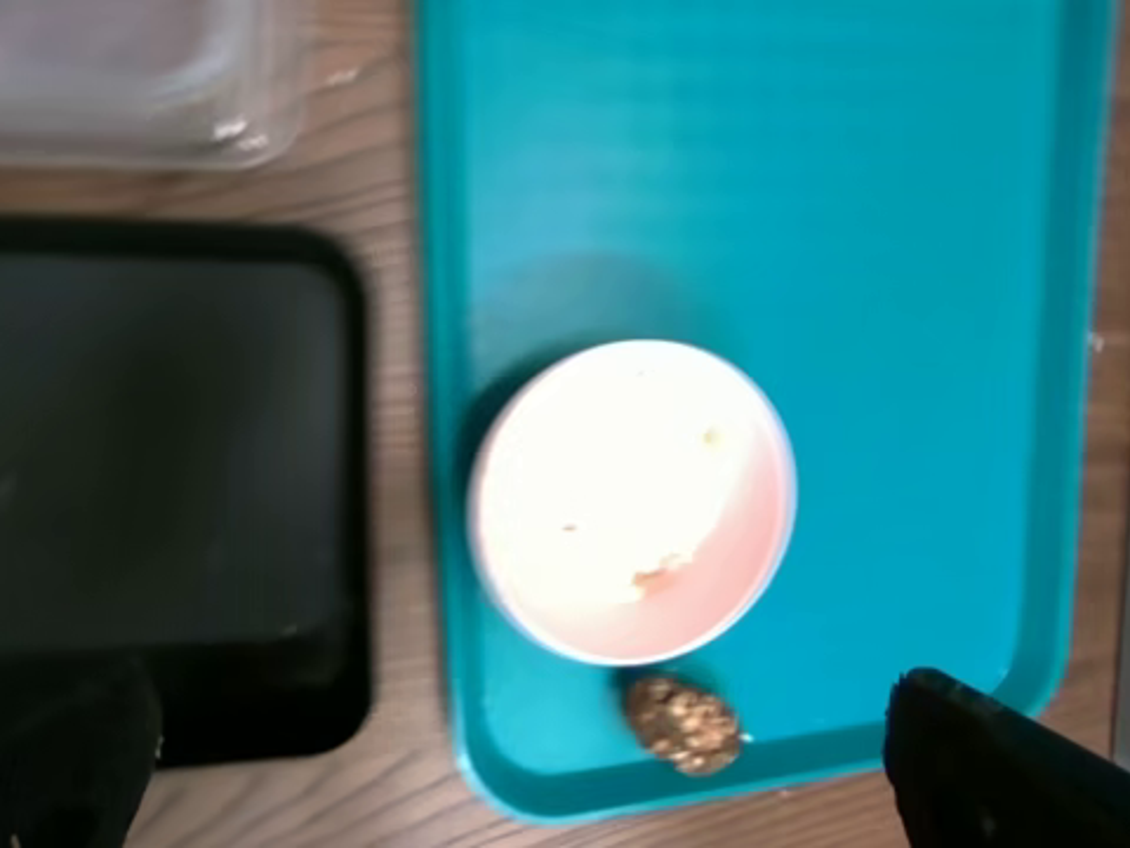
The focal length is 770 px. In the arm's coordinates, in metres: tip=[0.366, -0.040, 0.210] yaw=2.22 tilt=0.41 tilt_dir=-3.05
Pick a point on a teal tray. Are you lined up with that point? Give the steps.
Teal tray: at (775, 180)
Where the gripper would land: (402, 451)
Error right in the picture ≈ 0.157 m
Error up in the picture ≈ 0.112 m
Picture right, in the arm's axes = (cos(yaw), sin(yaw)) = (cos(2.22), sin(2.22)) = (-0.605, 0.797)
Picture up, in the arm's axes = (-sin(yaw), cos(yaw)) = (-0.797, -0.605)
Move = error right × picture right + error up × picture up = 0.157 × (-0.605, 0.797) + 0.112 × (-0.797, -0.605) = (-0.184, 0.057) m
New position = tip + move = (0.366, -0.040) + (-0.184, 0.057) = (0.182, 0.017) m
Length of the move = √((-0.184)² + 0.057²) = 0.193 m
Lined up (within 0.02 m)? 0.193 ≥ 0.02, so no
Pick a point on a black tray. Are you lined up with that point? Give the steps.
Black tray: at (69, 387)
Where the gripper would land: (402, 451)
Error right in the picture ≈ -0.119 m
Error up in the picture ≈ 0.027 m
Picture right, in the arm's axes = (cos(yaw), sin(yaw)) = (cos(2.22), sin(2.22)) = (-0.605, 0.797)
Picture up, in the arm's axes = (-sin(yaw), cos(yaw)) = (-0.797, -0.605)
Move = error right × picture right + error up × picture up = -0.119 × (-0.605, 0.797) + 0.027 × (-0.797, -0.605) = (0.050, -0.111) m
New position = tip + move = (0.366, -0.040) + (0.050, -0.111) = (0.416, -0.151) m
Length of the move = √(0.050² + (-0.111)²) = 0.122 m
Lined up (within 0.02 m)? 0.122 ≥ 0.02, so no
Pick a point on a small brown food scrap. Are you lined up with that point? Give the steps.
Small brown food scrap: at (681, 719)
Where the gripper would land: (402, 451)
Error right in the picture ≈ 0.113 m
Error up in the picture ≈ -0.114 m
Picture right, in the arm's axes = (cos(yaw), sin(yaw)) = (cos(2.22), sin(2.22)) = (-0.605, 0.797)
Picture up, in the arm's axes = (-sin(yaw), cos(yaw)) = (-0.797, -0.605)
Move = error right × picture right + error up × picture up = 0.113 × (-0.605, 0.797) + (-0.114) × (-0.797, -0.605) = (0.022, 0.159) m
New position = tip + move = (0.366, -0.040) + (0.022, 0.159) = (0.388, 0.119) m
Length of the move = √(0.022² + 0.159²) = 0.161 m
Lined up (within 0.02 m)? 0.161 ≥ 0.02, so no
